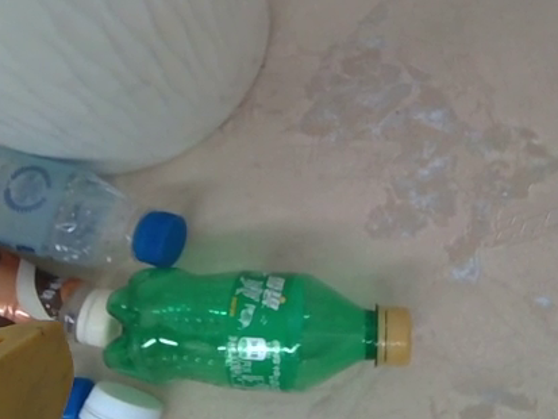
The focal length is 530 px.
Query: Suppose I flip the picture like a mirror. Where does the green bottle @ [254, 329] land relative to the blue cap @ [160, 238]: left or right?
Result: left
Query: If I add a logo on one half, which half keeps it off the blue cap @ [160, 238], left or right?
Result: right
